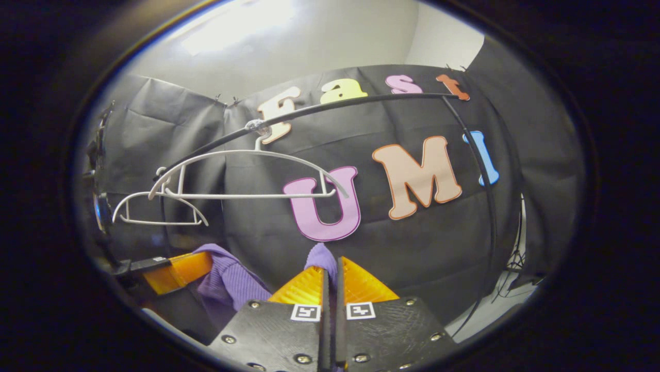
Comparing how far the black rail at [350, 103] and the surface at [249, 182] are from the camera, the farther is the surface at [249, 182].
In this image, the depth of the surface at [204, 209] is roughly 58.1 centimetres.
Relative to the camera, the surface at [422, 126] sits at a depth of 60.3 centimetres.
The depth of the surface at [392, 166] is 57.3 centimetres.
Looking through the camera, the surface at [297, 201] is about 64.4 centimetres away.
The surface at [296, 265] is at a depth of 58.8 centimetres.
